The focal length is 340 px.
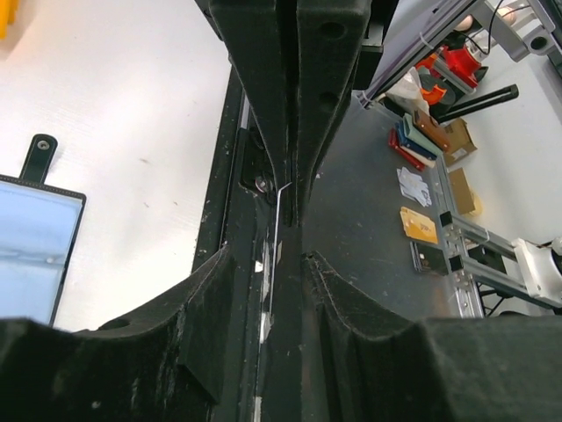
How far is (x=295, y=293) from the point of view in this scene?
474 mm

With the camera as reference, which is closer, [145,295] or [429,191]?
[145,295]

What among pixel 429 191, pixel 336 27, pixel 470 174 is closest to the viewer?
pixel 336 27

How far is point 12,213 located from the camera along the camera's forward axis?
1.056 feet

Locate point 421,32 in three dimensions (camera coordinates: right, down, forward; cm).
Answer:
(27.7, -36.6, 68.4)

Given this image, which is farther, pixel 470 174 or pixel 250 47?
pixel 470 174

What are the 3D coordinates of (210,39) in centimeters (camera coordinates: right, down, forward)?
(-13.0, -31.4, 60.9)

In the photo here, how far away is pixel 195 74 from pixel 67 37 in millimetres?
176

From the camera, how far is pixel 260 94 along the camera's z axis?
135mm

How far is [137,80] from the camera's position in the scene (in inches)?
18.94

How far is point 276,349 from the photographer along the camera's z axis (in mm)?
422

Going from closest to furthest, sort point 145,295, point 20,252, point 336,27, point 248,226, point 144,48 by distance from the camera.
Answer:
point 336,27, point 20,252, point 145,295, point 248,226, point 144,48

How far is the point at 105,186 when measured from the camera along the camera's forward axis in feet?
1.28

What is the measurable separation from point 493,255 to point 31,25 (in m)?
1.01

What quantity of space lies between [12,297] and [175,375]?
32.4cm

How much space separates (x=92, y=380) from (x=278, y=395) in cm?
40.5

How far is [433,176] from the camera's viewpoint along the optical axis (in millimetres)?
856

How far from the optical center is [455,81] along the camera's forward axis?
1.31m

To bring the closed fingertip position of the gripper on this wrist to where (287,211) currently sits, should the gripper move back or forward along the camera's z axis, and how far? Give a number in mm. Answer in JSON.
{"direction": "forward", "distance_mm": 34}

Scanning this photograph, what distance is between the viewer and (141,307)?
8.5 cm

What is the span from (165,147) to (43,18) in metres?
0.22

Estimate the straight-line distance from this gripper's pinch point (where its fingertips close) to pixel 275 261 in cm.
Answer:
32.9

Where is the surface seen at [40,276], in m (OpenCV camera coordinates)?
(-0.226, 0.057, 0.317)

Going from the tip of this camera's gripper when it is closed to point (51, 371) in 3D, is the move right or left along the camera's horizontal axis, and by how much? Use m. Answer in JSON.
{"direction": "left", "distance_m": 0.017}

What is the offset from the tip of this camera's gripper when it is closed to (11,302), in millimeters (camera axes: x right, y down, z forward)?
(-231, 58, 148)

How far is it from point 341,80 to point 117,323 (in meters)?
0.10
